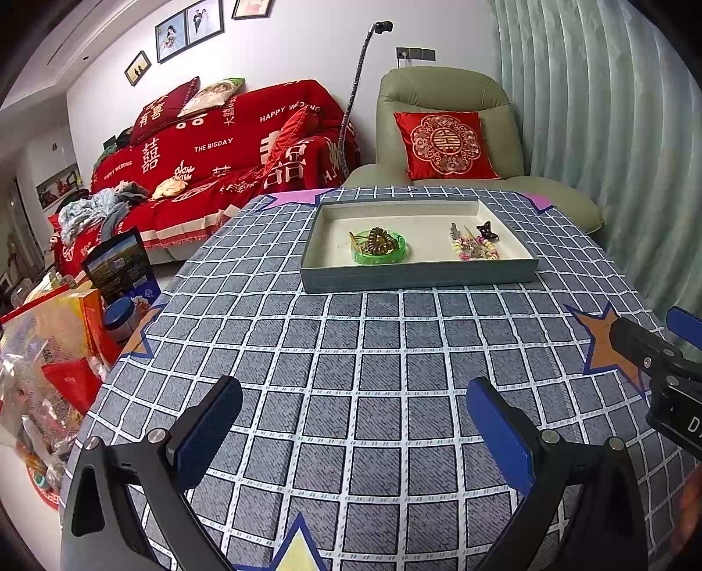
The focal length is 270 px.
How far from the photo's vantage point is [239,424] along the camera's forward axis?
193mm

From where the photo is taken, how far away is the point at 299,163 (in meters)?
0.916

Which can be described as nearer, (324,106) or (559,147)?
(559,147)

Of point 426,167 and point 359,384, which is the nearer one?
point 359,384

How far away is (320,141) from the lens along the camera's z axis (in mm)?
938

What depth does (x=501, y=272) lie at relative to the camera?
28.8cm

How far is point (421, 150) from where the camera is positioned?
1.000 m

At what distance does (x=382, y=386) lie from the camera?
0.214 metres

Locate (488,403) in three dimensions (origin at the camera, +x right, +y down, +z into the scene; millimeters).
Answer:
(46, 35, 81)

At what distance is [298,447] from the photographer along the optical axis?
0.583ft

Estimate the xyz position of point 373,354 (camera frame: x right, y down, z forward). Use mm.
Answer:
(17, 48, 241)

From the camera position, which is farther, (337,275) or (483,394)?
(337,275)

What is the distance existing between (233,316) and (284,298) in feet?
0.216

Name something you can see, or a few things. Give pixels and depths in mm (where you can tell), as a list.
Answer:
- brown coiled band (377, 240)
- grey checked cloth (351, 351): 245 mm
- green armchair (442, 110): 1056 mm
- red cushion (444, 145): 977 mm
- red throw (228, 145): 1391 mm
- shallow grey tray (416, 277): 295 mm

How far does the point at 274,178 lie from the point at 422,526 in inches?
43.37

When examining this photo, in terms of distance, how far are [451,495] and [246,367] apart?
207mm

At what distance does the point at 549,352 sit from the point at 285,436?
25.4 cm

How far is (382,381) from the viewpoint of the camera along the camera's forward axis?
218 millimetres
